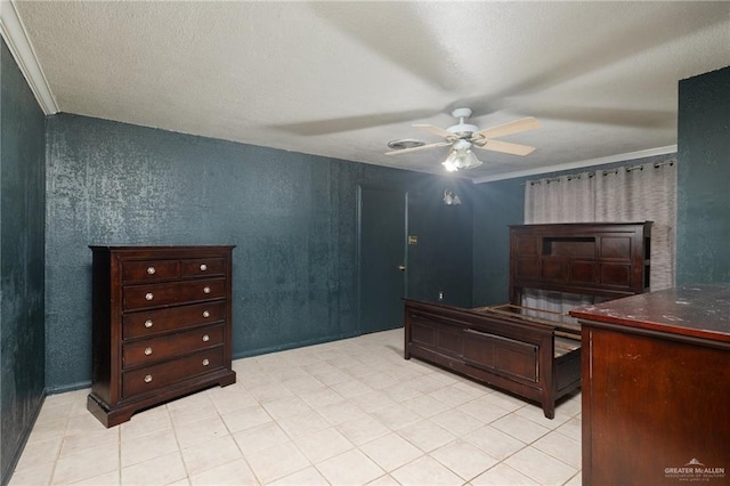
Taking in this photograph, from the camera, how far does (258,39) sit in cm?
187

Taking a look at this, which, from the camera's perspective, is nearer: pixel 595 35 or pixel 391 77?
pixel 595 35

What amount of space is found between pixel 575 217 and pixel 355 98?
12.3ft

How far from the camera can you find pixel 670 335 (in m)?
1.00

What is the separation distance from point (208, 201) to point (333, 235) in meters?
1.55

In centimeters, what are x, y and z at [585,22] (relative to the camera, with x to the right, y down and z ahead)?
(105, -105, 170)

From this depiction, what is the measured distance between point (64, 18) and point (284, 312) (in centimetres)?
315

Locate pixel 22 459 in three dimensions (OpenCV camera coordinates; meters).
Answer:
(-2.01, 1.27, 2.09)

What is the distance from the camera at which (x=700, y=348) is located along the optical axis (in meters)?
0.96

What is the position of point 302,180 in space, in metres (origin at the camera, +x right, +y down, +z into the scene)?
(-0.75, -0.75, 4.32)

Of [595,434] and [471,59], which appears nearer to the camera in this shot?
[595,434]

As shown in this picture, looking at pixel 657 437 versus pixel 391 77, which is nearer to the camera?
pixel 657 437

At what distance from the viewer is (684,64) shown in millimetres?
2102

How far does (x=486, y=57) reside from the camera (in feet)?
6.61

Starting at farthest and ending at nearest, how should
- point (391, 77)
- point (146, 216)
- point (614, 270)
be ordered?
point (614, 270), point (146, 216), point (391, 77)

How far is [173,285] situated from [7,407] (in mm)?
1139

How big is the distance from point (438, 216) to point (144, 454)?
465 centimetres

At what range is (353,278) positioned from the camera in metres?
4.74

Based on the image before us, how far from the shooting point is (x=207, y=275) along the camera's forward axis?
9.99 ft

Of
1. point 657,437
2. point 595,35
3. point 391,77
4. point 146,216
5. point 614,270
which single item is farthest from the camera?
point 614,270

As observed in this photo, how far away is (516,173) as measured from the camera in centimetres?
558

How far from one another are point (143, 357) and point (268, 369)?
1.21m

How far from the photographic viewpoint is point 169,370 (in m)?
2.82
